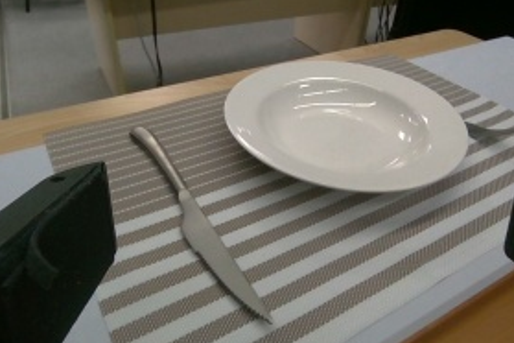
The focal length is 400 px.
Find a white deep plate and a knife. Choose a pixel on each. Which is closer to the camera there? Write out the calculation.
White deep plate: pixel (343, 124), depth ≈ 39.7 cm
Knife: pixel (199, 235), depth ≈ 27.9 cm
Depths: 27.9 < 39.7
Answer: knife
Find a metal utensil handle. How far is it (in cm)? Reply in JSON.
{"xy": [140, 135], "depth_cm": 36.5}
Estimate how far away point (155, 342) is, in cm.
22.1
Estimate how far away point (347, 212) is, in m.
0.309
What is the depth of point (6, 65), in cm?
207.5
